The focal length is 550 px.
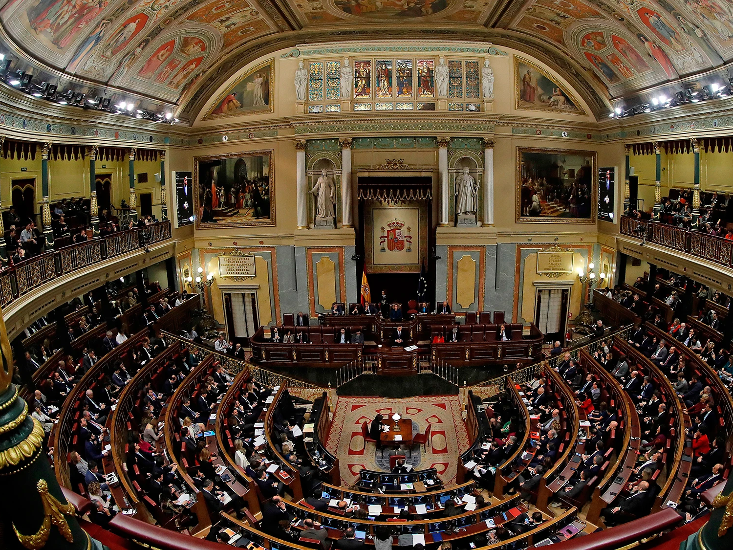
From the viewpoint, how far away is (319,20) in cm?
1872

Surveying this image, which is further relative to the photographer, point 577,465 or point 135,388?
point 135,388

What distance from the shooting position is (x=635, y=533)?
363cm

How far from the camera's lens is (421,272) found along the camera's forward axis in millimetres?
21341

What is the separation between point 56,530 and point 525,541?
7.23 metres

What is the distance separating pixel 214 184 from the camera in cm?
2177

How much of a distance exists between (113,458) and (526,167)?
16629 millimetres

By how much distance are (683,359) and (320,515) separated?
9674mm

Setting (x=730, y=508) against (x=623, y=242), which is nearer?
(x=730, y=508)

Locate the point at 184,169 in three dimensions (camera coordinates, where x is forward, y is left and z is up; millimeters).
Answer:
(21638, 6984, 4067)

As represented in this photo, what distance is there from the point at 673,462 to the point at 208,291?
56.6 ft

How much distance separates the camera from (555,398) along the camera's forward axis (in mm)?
13679

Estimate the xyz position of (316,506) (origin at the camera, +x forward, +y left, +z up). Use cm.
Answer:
(986, 88, -411)

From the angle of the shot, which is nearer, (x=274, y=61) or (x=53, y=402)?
(x=53, y=402)

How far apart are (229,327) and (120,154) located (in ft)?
24.3

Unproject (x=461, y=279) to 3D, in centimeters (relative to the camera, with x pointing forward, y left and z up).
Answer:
(2083, -361, -18)

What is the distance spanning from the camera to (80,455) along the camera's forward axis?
407 inches

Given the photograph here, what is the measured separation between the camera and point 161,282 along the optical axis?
75.8 feet

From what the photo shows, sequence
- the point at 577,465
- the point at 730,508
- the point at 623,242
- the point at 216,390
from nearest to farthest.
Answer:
1. the point at 730,508
2. the point at 577,465
3. the point at 216,390
4. the point at 623,242

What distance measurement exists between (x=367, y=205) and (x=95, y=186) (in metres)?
9.12

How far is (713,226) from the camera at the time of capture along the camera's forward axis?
53.0ft

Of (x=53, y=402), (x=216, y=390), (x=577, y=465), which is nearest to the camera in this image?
(x=577, y=465)

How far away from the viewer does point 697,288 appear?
689 inches
